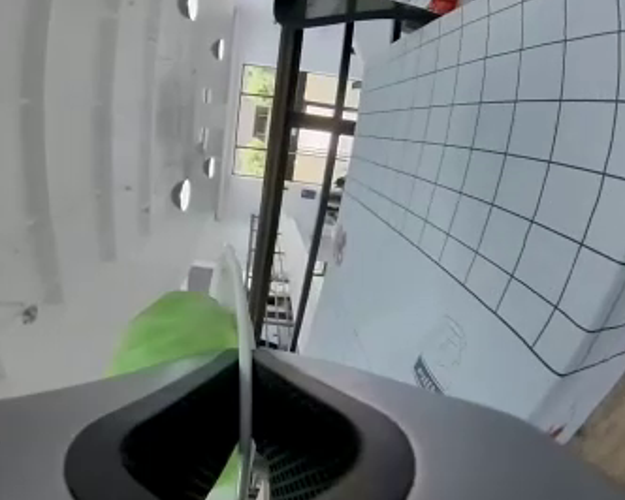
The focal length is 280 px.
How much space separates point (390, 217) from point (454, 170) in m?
0.213

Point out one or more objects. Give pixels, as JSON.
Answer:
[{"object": "plate", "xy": [243, 343]}, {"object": "vegetable", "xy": [176, 331]}]

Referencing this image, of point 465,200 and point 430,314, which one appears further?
point 430,314

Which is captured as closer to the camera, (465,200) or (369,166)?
(465,200)

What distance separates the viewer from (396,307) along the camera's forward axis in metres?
0.564

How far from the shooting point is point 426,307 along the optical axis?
0.473 metres

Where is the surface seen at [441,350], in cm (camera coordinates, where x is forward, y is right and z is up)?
(41.7, 19.3, -15.0)

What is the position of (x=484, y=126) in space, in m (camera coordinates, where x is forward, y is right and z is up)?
(0.354, 0.244, 0.159)

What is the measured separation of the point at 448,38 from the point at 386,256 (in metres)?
0.439

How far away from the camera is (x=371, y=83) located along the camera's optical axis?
73.5 cm

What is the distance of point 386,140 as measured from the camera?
654 mm

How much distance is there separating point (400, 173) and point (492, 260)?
0.304m

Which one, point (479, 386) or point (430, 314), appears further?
point (430, 314)

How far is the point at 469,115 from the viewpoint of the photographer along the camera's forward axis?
0.381 m

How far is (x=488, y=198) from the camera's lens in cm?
35.4

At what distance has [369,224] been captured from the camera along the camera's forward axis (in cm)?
72.8

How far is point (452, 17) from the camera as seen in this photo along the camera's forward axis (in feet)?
1.251

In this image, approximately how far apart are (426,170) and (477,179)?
13.4 cm
